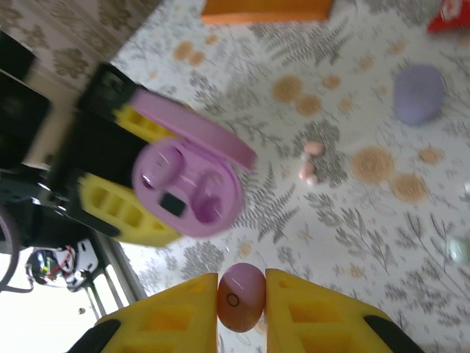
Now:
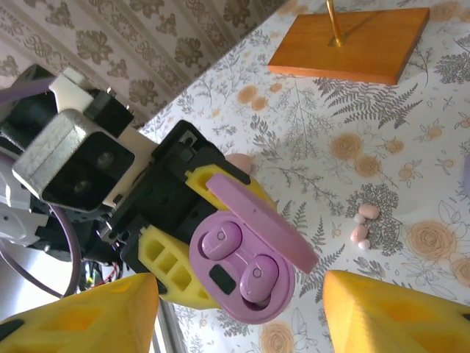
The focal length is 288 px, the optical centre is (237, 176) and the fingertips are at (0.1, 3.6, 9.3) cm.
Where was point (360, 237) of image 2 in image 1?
[308, 174]
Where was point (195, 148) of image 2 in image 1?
[121, 89]
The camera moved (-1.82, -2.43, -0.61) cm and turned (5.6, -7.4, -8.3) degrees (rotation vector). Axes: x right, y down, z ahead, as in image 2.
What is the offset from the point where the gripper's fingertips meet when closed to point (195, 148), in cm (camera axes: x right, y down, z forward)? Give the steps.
Match in image 1: (121, 89)
Lens distortion: small
With the camera's turn undone = (121, 89) rotated by (-5.6, 7.4, 8.3) degrees = (175, 110)
Parallax in y = 110 - 148 = -38 px
Pixels from centre = 110 - 176 = -66 px
Depth = (focal length × move down - pixels from centre × move ahead) / parallax = (288 × (-2.43) - (-66) × (-0.61)) / (-38) = (-699.84 - 40.26) / (-38) = -740.1 / (-38) = 19.5 cm
Right of the camera = (x - centre x) × depth / focal length = (195 - 237) × 19.5 / 288 = -2.8 cm
Down from the camera = (y - centre y) × depth / focal length = (148 - 176) × 19.5 / 288 = -1.9 cm
From the fingertips = (right, down, depth) - fingertips = (-2.8, -1.9, 19.5) - (0.1, 3.6, 9.3) = (-2.9, -5.5, 10.2) cm
Between the fingers? no
